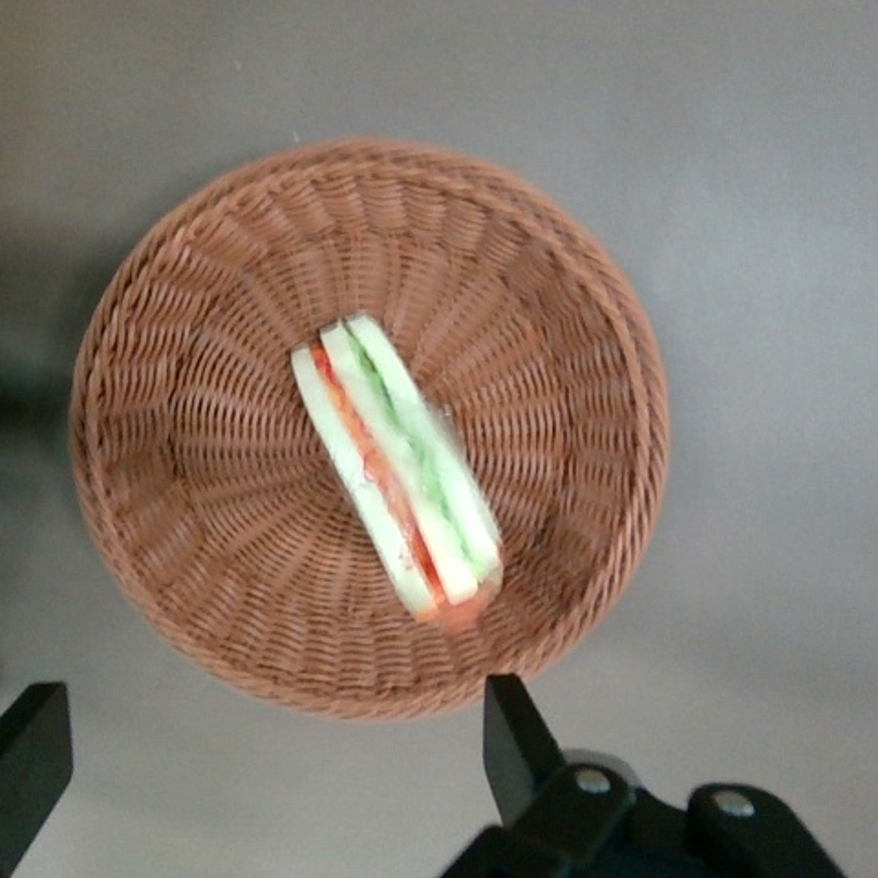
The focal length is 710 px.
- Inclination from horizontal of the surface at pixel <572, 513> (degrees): 62
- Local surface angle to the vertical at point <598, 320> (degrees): 26
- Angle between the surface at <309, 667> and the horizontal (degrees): 59
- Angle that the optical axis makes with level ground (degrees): 76
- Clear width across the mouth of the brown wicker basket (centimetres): 27.2
